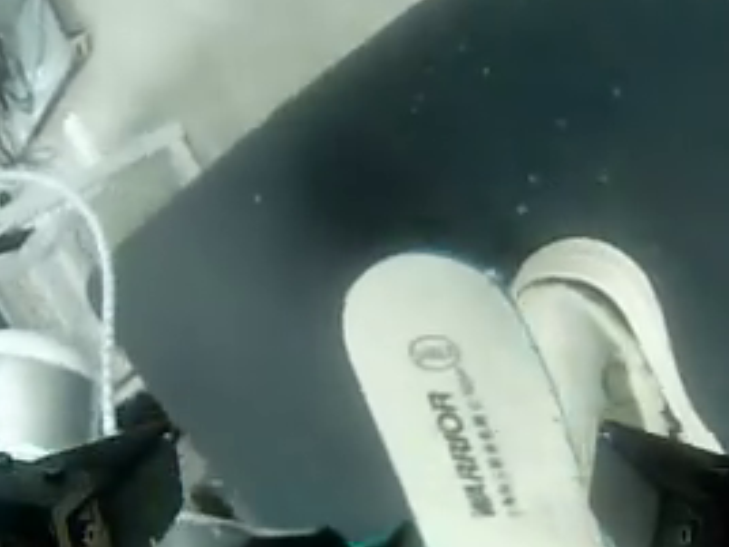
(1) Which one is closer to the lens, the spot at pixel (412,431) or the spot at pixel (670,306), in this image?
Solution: the spot at pixel (412,431)
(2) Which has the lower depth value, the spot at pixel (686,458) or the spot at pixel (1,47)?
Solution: the spot at pixel (686,458)
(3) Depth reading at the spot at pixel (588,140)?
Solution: about 250 mm
